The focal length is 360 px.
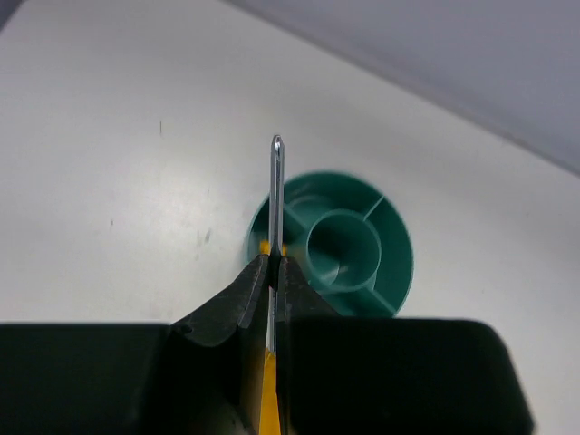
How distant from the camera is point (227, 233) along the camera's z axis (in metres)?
0.380

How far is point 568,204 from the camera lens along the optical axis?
1.607ft

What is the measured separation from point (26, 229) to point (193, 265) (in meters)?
0.162

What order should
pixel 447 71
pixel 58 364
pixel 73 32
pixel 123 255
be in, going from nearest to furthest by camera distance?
pixel 58 364 → pixel 123 255 → pixel 73 32 → pixel 447 71

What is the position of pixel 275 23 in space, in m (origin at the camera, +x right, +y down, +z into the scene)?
(-0.014, -0.264, 0.464)

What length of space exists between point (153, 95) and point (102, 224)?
0.510ft

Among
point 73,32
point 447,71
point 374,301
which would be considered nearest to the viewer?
point 374,301

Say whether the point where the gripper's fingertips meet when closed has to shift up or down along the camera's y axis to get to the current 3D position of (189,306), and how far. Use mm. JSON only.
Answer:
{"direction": "down", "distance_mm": 67}

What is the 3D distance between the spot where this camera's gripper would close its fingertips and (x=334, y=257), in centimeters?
19.7

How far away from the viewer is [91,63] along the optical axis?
1.282ft

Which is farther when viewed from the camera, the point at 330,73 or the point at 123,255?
the point at 330,73

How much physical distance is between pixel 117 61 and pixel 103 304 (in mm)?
270

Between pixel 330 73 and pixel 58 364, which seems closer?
pixel 58 364

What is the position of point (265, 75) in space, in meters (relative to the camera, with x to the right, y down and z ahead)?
(-0.025, -0.182, 0.435)

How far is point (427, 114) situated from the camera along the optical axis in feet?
1.554

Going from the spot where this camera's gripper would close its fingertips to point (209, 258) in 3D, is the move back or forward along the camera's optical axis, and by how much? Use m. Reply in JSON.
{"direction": "forward", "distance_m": 0.221}

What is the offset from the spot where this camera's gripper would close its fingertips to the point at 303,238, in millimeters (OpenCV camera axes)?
(19, -4, 135)

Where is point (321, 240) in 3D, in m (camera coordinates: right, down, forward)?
(0.033, 0.016, 0.332)

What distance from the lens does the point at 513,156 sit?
489mm

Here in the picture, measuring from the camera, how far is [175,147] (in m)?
0.390

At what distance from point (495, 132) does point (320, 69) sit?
263 mm

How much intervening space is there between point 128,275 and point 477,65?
0.464 m

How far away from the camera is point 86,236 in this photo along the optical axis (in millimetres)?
349

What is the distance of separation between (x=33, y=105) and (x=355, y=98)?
367 millimetres

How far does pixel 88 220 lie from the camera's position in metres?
0.353

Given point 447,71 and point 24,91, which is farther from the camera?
point 447,71

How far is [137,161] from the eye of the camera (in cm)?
37.7
